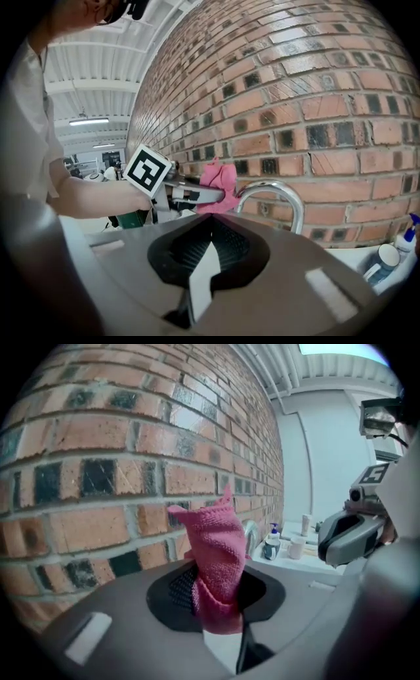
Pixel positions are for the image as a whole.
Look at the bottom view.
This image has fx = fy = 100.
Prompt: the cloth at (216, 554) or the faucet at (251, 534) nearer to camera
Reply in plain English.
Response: Of the cloth at (216, 554) and the faucet at (251, 534), the shallower in depth is the cloth.

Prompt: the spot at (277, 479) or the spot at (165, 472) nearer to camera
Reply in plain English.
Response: Of the spot at (277, 479) and the spot at (165, 472), the shallower in depth is the spot at (165, 472).

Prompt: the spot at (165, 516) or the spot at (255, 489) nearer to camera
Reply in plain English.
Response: Of the spot at (165, 516) and the spot at (255, 489), the shallower in depth is the spot at (165, 516).

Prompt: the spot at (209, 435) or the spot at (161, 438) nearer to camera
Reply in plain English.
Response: Of the spot at (209, 435) and the spot at (161, 438), the shallower in depth is the spot at (161, 438).

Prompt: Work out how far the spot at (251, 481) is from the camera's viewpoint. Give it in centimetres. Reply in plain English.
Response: The spot at (251, 481) appears at a camera distance of 36.4 cm.

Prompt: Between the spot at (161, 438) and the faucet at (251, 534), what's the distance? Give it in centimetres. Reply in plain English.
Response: The straight-line distance between the spot at (161, 438) and the faucet at (251, 534) is 25.5 cm.

